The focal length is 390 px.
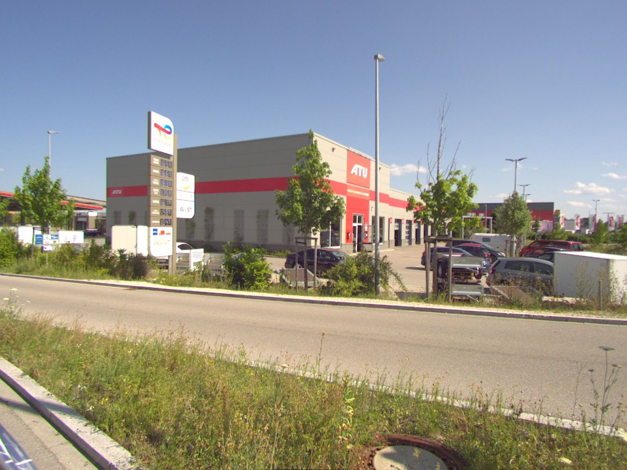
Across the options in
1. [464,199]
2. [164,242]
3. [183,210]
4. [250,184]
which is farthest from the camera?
[250,184]

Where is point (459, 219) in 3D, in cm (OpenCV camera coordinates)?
(427, -43, 1158)

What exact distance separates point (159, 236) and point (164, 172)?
8.09 feet

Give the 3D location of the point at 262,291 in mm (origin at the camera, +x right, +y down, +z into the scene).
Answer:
(-1531, 1647, 11677)

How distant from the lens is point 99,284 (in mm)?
12979

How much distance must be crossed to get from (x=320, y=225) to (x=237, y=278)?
12.2ft

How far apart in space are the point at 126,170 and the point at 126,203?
3.21 meters

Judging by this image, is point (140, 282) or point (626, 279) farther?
point (140, 282)

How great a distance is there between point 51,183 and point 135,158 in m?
19.4

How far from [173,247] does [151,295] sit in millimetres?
4964

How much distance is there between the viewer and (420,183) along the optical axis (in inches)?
443

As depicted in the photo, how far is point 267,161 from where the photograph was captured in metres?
30.5

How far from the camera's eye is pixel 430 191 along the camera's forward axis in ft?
36.1

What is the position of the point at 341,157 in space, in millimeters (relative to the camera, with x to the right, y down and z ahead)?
(2397, -6311, 32865)

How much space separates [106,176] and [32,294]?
33355mm

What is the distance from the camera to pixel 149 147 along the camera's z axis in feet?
47.3

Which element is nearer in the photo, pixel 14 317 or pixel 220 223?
pixel 14 317

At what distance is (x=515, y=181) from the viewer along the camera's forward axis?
30.5 meters

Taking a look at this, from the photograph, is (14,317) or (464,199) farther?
(464,199)

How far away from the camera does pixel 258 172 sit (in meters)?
31.0

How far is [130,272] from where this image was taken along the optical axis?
51.1ft

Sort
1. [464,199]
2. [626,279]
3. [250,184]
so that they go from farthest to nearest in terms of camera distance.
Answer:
[250,184] → [626,279] → [464,199]

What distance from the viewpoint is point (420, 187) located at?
11189 millimetres
